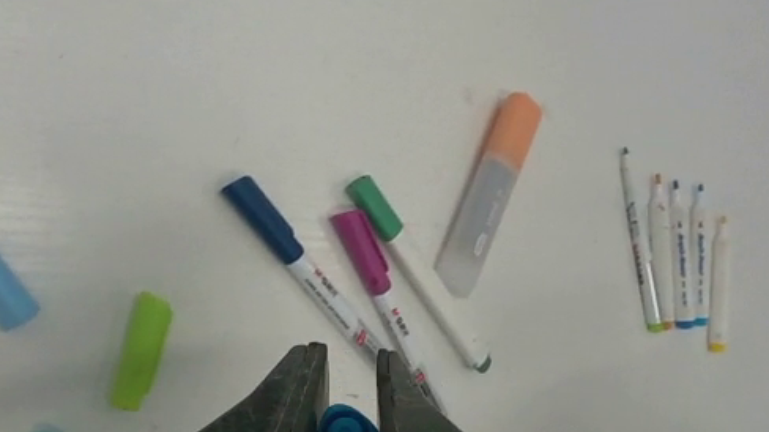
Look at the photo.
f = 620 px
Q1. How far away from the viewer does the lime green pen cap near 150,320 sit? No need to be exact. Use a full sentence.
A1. The depth of the lime green pen cap near 150,320 is 22cm.

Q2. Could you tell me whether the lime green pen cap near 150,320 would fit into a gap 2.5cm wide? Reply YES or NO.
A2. YES

